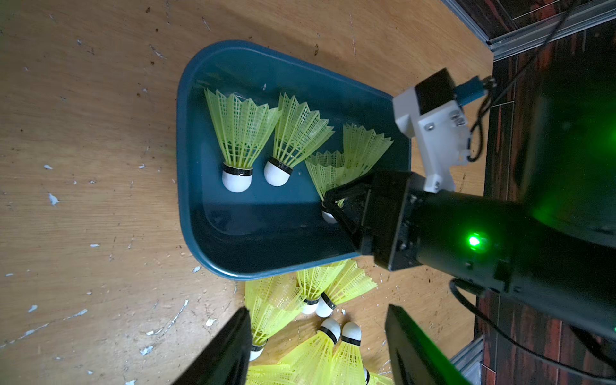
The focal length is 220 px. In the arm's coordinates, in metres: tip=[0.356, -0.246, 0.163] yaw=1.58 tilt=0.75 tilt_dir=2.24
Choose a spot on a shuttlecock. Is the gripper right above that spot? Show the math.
Shuttlecock: at (244, 122)
Where the gripper would land: (226, 243)
Error right in the image: about 0.005 m
Error up in the image: about 0.102 m
Image right, in the arm's axes = (cos(yaw), sin(yaw)) = (cos(1.58), sin(1.58)) = (-0.009, 1.000)
Image up, in the arm's axes = (-sin(yaw), cos(yaw)) = (-1.000, -0.009)
Move = error right * image right + error up * image up = 0.005 * (-0.009, 1.000) + 0.102 * (-1.000, -0.009) = (-0.102, 0.004) m
Target = tip + move = (0.356, -0.246) + (-0.102, 0.004) = (0.254, -0.242) m
Length of the move = sqrt((-0.102)^2 + 0.004^2) = 0.102 m
Lined up (within 0.02 m)? 0.102 >= 0.02, so no
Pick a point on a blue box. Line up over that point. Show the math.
Blue box: at (260, 233)
Where the gripper would land: (226, 243)
Error right in the image: about 0.036 m
Error up in the image: about 0.006 m
Image right, in the arm's axes = (cos(yaw), sin(yaw)) = (cos(1.58), sin(1.58)) = (-0.009, 1.000)
Image up, in the arm's axes = (-sin(yaw), cos(yaw)) = (-1.000, -0.009)
Move = error right * image right + error up * image up = 0.036 * (-0.009, 1.000) + 0.006 * (-1.000, -0.009) = (-0.006, 0.036) m
Target = tip + move = (0.356, -0.246) + (-0.006, 0.036) = (0.350, -0.210) m
Length of the move = sqrt((-0.006)^2 + 0.036^2) = 0.036 m
Lined up to begin with (within 0.02 m)? 0.036 >= 0.02, so no
